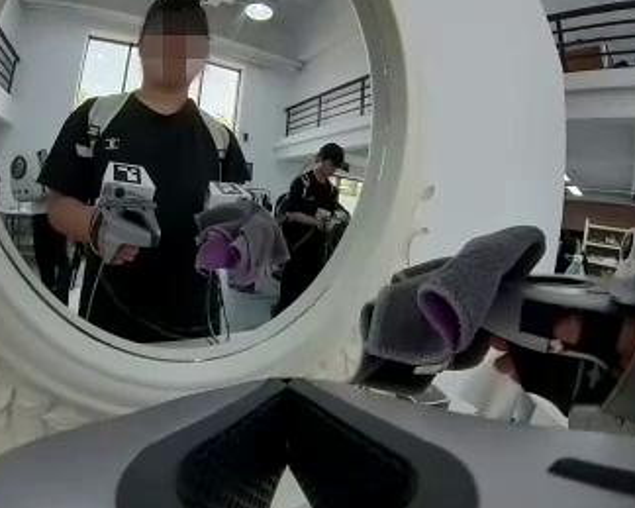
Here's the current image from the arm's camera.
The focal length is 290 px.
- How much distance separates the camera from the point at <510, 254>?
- 0.148 m
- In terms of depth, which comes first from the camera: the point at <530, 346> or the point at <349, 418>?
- the point at <349, 418>
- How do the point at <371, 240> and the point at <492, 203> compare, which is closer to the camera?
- the point at <371, 240>
